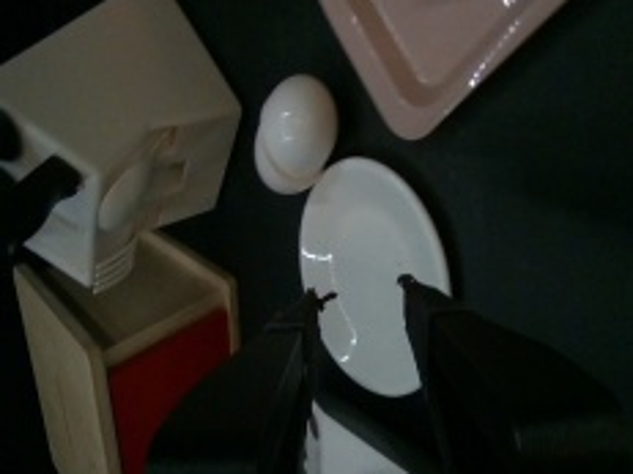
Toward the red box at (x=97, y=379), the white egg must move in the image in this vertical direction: down.
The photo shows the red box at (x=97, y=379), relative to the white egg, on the left.
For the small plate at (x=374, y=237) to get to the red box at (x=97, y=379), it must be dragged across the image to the left.
